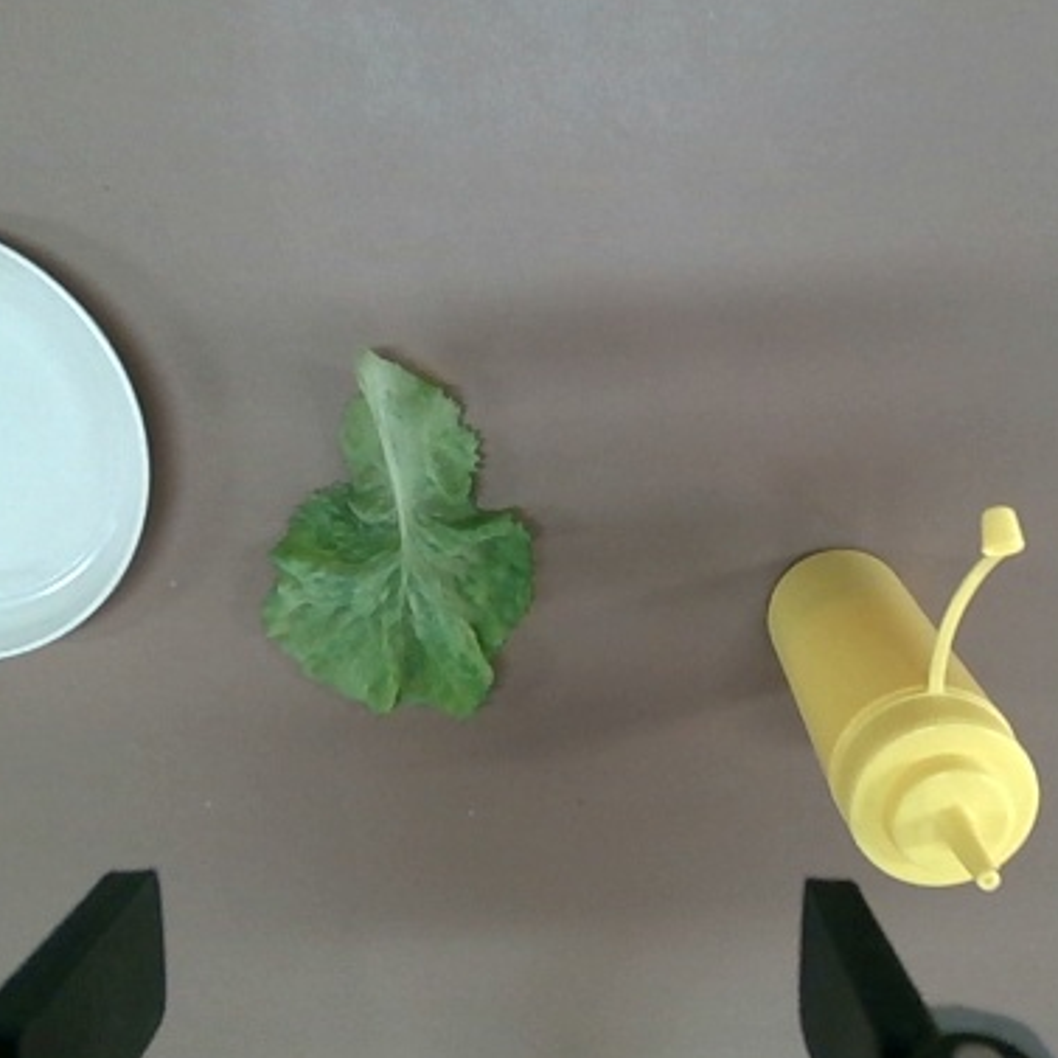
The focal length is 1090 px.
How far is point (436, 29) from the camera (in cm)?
43.4
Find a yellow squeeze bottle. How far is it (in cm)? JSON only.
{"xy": [930, 773], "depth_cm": 33.7}
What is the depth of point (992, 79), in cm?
43.6
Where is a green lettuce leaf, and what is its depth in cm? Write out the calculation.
Pixel: (399, 596)
Edge pixels: (308, 500), (529, 602)
Span in the image = √((529 − 308)² + (602 − 500)²) = 243 px
True span ≈ 11.1 cm
Distance from the camera = focal length × true span / span in the image = 1090 × 11.1 / 243 = 49.8 cm
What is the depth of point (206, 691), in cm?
52.5
